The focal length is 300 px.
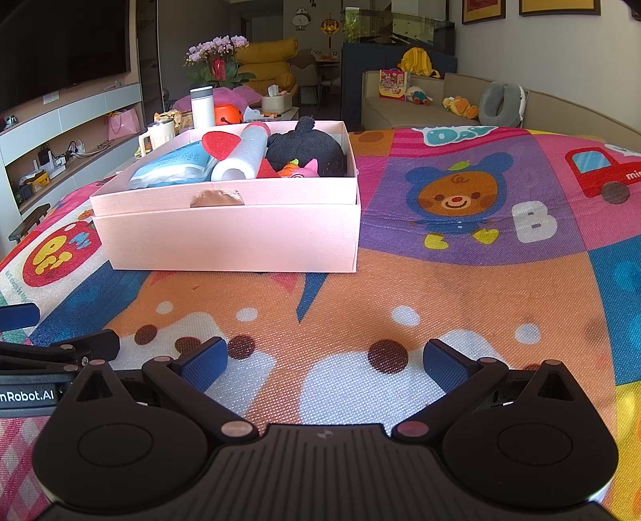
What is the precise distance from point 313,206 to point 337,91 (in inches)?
162.15

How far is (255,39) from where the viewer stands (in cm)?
444.4

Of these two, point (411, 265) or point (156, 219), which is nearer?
point (156, 219)

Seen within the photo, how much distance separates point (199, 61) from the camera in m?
1.26

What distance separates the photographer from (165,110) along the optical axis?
2.56m

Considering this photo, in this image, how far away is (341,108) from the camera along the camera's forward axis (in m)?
2.30

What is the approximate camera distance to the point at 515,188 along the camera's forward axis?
23.5 centimetres

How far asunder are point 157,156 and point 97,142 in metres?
2.66

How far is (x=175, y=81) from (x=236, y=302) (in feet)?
12.30

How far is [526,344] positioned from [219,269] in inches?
8.15

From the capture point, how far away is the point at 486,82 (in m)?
1.29

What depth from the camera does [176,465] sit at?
0.04 meters

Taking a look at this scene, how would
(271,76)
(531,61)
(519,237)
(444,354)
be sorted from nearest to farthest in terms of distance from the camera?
(444,354)
(519,237)
(531,61)
(271,76)

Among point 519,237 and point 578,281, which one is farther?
point 519,237

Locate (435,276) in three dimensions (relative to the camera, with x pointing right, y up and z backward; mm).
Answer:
(76, -4, -199)

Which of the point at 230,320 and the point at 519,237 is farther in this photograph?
the point at 519,237

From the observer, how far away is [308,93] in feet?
11.75

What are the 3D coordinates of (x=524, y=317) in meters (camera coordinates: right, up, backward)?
(0.128, -0.030, -0.161)

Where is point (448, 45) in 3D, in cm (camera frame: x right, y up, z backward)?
(108.0, 197.9, -191.1)

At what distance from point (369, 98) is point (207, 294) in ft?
6.89

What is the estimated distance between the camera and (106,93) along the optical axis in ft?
5.33

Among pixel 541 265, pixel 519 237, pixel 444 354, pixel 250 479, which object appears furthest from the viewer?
pixel 519 237

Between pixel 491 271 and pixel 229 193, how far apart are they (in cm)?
18.3
